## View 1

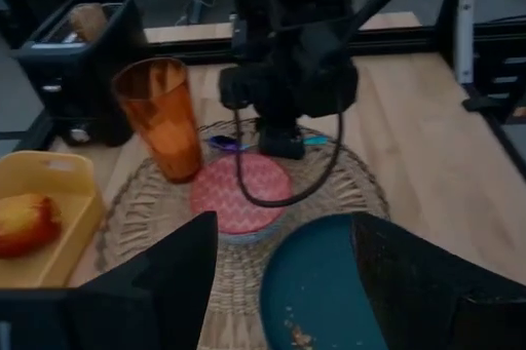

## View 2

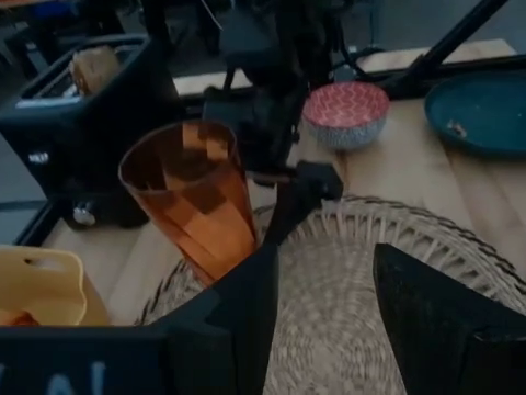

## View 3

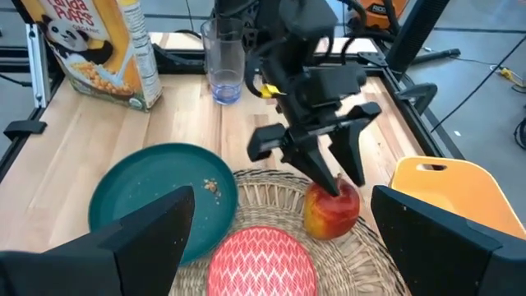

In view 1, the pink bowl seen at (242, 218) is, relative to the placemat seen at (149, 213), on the right.
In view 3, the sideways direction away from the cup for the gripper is right.
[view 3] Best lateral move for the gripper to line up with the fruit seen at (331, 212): right.
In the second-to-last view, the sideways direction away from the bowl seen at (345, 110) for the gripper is left.
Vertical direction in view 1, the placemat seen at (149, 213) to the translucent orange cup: up.
